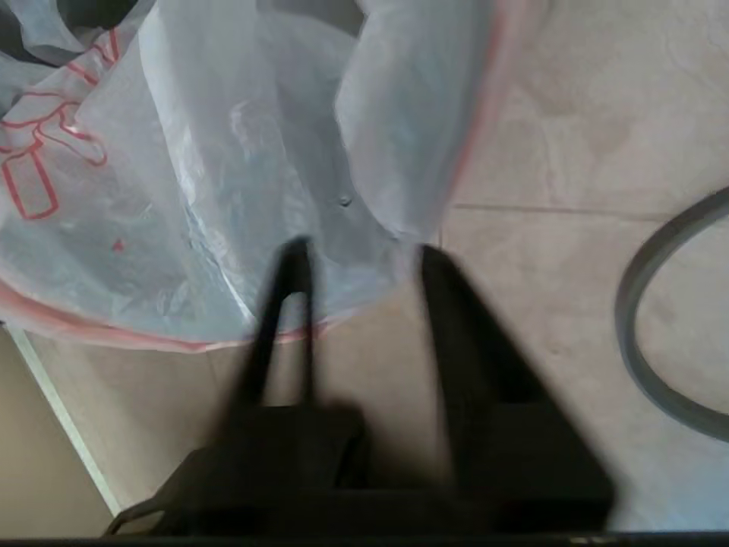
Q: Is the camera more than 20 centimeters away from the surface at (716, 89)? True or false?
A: True.
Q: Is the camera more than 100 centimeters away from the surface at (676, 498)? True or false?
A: False.
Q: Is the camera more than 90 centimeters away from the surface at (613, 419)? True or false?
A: False.
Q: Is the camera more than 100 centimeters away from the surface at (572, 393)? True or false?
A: False.
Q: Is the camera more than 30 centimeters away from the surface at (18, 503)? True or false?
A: True.
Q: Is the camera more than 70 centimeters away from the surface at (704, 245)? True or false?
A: False.
